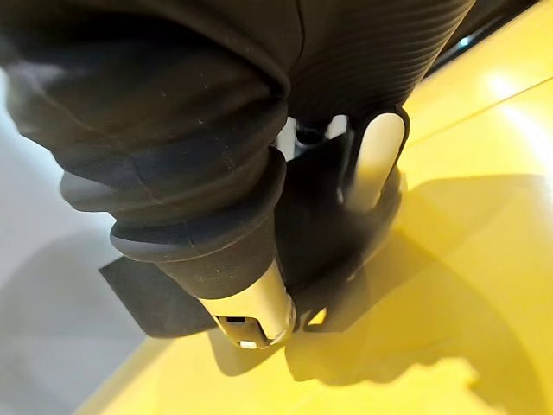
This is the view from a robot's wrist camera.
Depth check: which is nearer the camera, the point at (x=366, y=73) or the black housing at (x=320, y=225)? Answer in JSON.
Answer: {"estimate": "point at (x=366, y=73)"}
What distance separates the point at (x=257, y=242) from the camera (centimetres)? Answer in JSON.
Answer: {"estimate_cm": 7.4}
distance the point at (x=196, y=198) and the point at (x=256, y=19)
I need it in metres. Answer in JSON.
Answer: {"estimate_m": 0.037}
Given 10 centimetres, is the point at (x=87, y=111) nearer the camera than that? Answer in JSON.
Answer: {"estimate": true}
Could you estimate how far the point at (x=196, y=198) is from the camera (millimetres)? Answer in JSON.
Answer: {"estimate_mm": 61}
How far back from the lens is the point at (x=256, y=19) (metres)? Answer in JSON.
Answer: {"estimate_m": 0.047}
